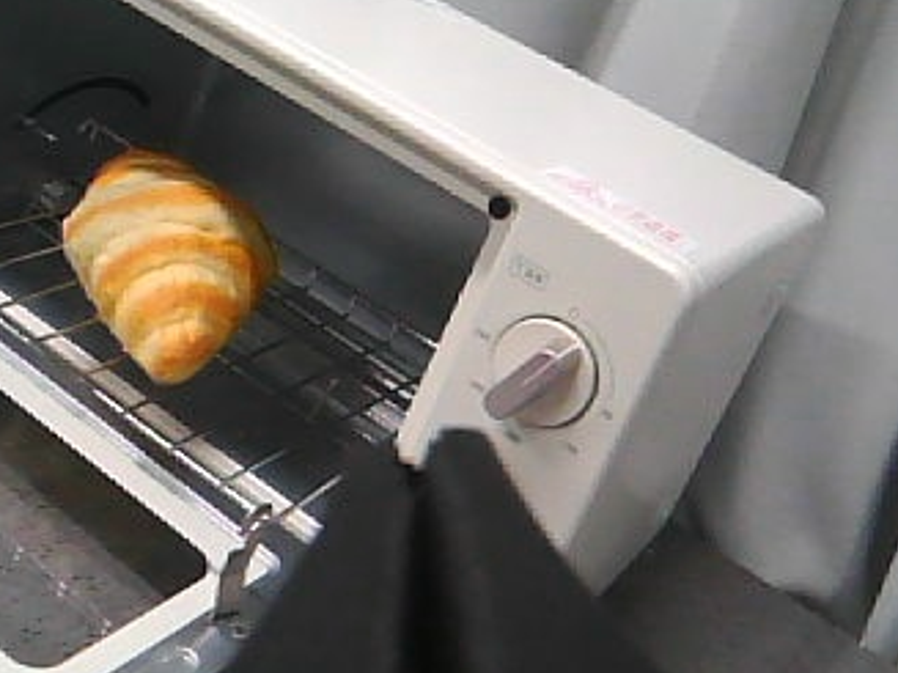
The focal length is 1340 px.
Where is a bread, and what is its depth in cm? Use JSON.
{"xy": [168, 254], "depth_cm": 51.1}
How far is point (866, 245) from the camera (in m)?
0.71
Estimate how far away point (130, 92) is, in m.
0.69
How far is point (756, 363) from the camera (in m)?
0.74
